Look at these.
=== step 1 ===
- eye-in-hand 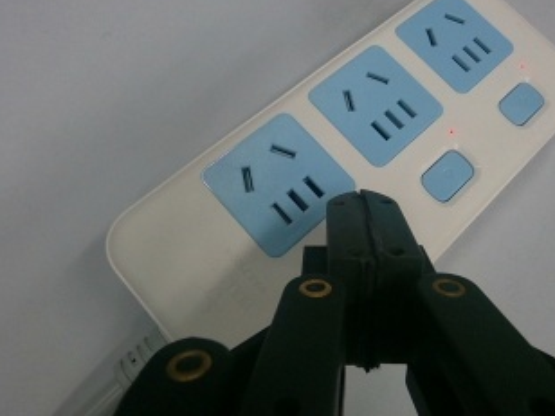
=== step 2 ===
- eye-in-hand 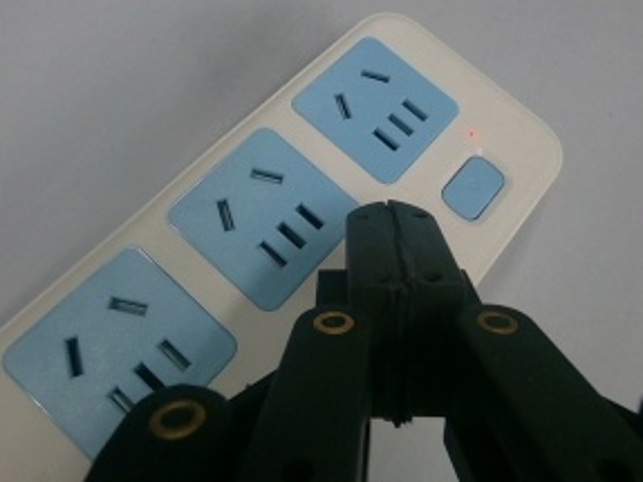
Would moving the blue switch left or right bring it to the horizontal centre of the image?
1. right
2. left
2
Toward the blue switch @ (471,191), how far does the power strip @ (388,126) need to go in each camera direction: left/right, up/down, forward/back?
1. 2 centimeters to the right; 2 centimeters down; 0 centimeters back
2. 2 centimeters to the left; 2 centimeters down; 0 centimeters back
1
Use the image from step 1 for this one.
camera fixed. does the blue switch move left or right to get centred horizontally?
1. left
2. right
1
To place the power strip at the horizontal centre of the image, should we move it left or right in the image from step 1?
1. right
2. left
2
